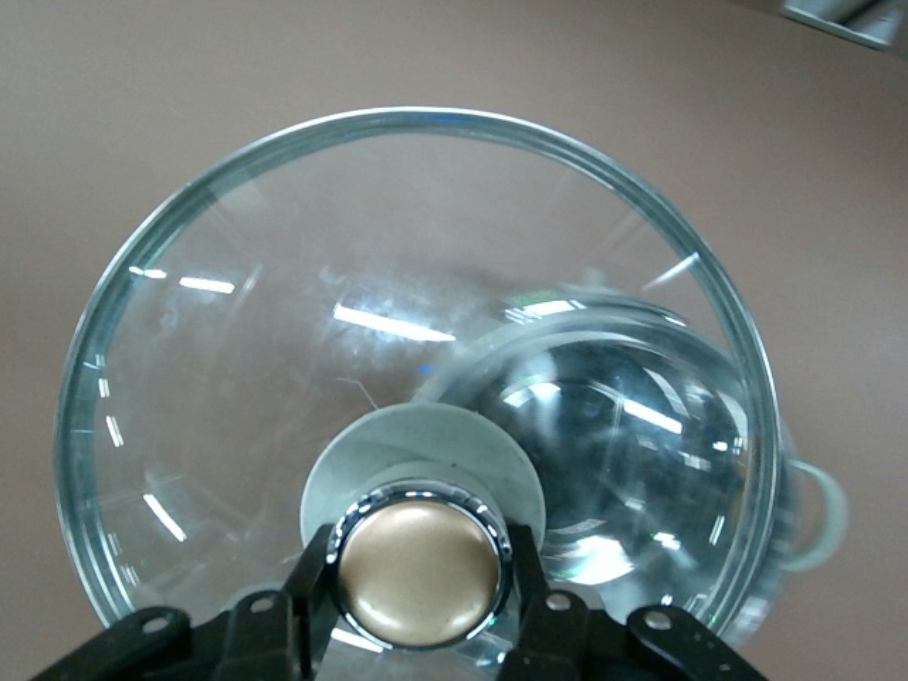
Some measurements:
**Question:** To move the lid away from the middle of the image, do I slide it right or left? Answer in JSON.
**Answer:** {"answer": "left"}

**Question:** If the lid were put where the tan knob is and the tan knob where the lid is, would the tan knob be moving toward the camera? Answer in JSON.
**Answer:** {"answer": "no"}

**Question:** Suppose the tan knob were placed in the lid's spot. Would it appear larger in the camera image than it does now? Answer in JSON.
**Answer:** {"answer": "no"}

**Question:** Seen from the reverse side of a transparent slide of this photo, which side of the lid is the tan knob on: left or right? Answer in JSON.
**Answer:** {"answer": "left"}

